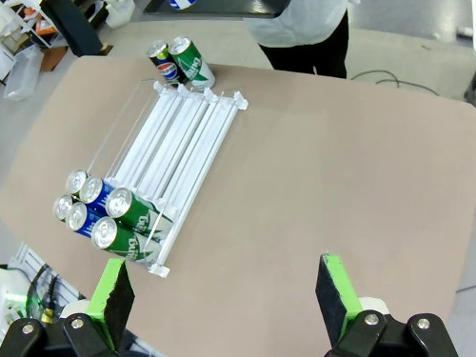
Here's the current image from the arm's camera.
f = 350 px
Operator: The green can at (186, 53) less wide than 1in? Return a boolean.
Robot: False
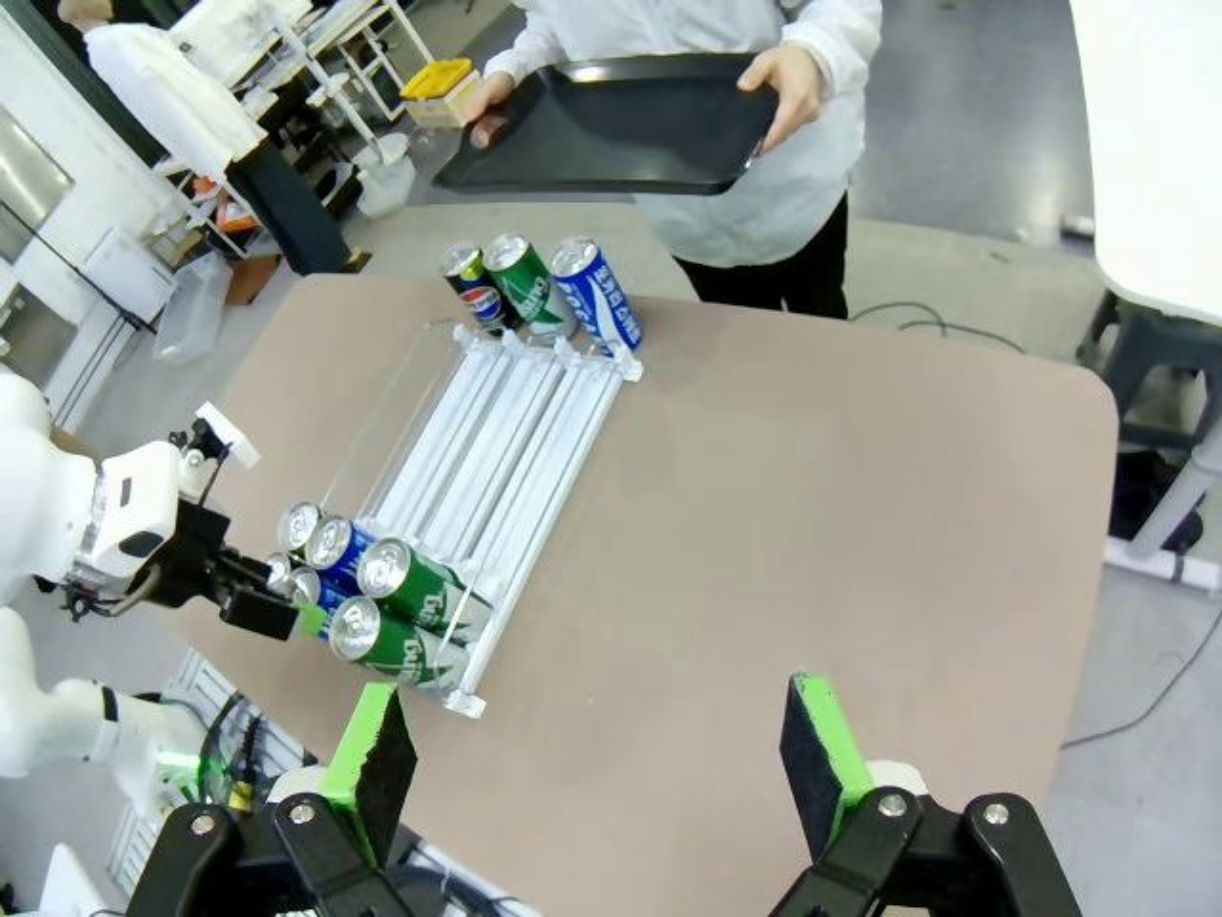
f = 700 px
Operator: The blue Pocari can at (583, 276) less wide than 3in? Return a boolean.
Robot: True
